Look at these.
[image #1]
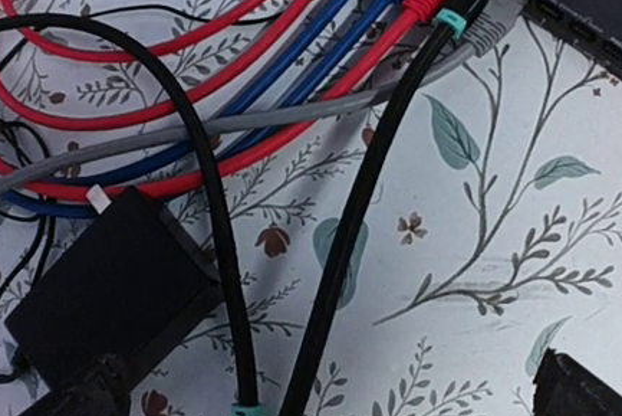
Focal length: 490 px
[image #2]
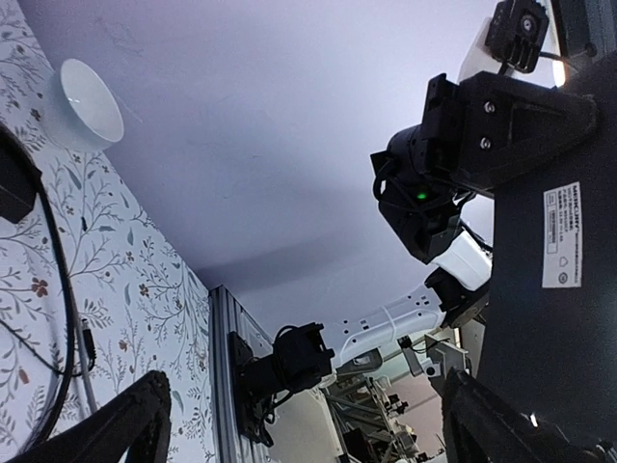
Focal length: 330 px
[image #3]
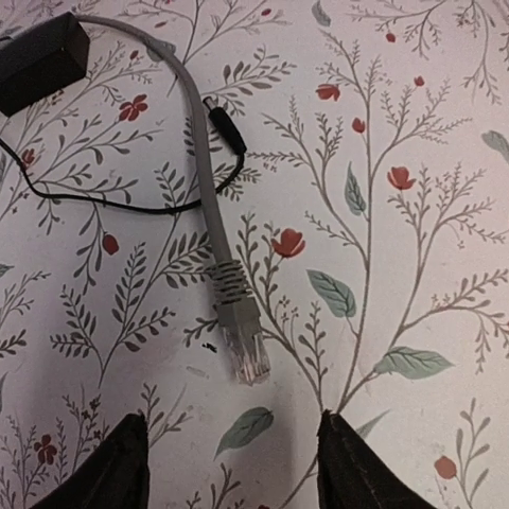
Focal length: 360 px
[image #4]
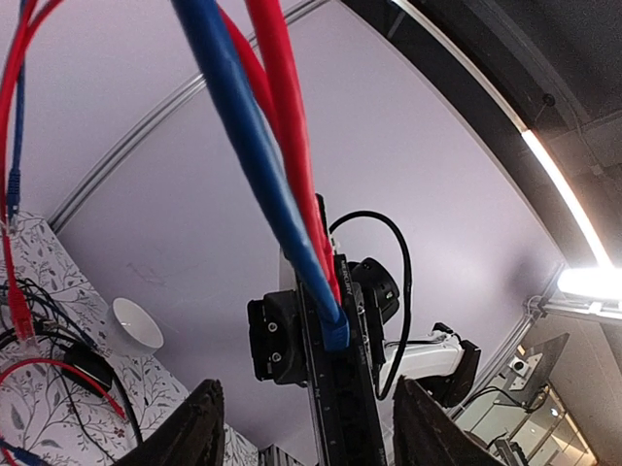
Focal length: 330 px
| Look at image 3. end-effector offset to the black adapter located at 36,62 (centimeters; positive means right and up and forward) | [-12.3, 11.4, 15.1] |
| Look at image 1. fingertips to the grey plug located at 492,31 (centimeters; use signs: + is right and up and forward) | [6.1, 4.8, 11.6] |
